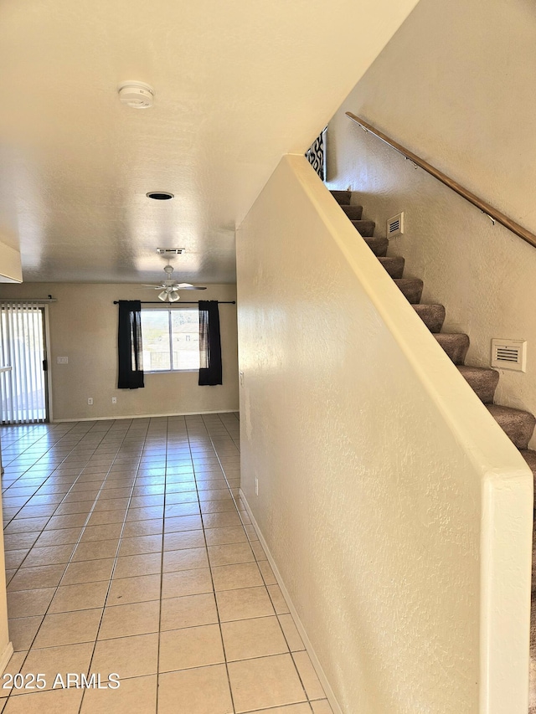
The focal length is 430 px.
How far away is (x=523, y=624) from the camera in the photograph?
2.88ft

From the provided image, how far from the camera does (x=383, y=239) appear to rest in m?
3.22

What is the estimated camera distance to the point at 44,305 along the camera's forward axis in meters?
7.39

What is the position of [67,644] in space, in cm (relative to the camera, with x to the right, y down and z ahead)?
(-99, 142, 214)

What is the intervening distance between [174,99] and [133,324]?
6418 mm

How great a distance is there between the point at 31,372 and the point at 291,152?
6.75 metres

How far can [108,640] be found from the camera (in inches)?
85.0

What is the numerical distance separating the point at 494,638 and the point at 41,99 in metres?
2.14

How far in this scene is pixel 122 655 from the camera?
2.06 meters

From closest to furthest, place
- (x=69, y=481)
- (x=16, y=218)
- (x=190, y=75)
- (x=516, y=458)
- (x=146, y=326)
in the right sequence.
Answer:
(x=516, y=458), (x=190, y=75), (x=16, y=218), (x=69, y=481), (x=146, y=326)

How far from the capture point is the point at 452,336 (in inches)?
94.9

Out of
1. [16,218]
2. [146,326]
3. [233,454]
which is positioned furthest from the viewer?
[146,326]

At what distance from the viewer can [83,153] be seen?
7.00 ft

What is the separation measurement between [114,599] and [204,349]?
5709 mm

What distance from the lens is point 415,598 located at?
1.11 metres

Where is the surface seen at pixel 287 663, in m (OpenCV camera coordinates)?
(0.09, 1.40, 1.99)

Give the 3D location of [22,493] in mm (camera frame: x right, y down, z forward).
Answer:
(-2380, 1322, 4211)

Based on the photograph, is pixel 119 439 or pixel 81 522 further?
pixel 119 439

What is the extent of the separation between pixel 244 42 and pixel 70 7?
48cm

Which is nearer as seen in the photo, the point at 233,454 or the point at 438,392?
the point at 438,392

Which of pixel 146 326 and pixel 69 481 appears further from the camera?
pixel 146 326

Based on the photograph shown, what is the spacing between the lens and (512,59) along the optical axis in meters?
2.07

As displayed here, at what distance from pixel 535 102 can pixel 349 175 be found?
2.04 meters
